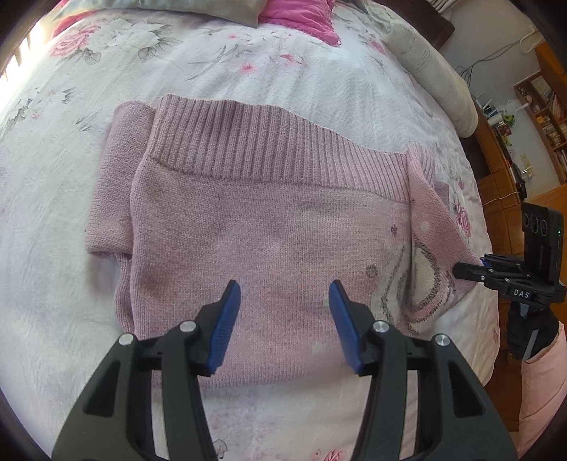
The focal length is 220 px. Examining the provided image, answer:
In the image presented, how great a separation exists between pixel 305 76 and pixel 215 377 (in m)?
0.370

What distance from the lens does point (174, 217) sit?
15.6cm

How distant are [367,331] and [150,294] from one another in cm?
14.6

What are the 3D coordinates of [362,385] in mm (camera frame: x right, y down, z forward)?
(86, 167, 185)

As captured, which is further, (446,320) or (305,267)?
(446,320)

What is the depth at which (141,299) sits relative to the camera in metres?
0.129

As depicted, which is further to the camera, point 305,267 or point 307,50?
point 307,50

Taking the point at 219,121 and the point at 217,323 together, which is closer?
the point at 217,323

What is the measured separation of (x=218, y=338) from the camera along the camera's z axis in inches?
3.09

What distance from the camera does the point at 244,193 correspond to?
183 mm

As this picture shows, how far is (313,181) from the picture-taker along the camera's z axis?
0.632 feet

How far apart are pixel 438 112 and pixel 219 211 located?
93.3 centimetres

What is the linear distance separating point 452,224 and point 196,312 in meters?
0.269

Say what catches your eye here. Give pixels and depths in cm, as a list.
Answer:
- pink sweater [262, 227]: 18.5 cm
- floral bedspread [248, 67]: 23.0 cm

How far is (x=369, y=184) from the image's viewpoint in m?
0.213

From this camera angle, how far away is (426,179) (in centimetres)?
22.1

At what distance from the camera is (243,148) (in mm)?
179

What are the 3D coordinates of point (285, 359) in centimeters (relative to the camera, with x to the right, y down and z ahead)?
(0.1, 10.9, 16.7)
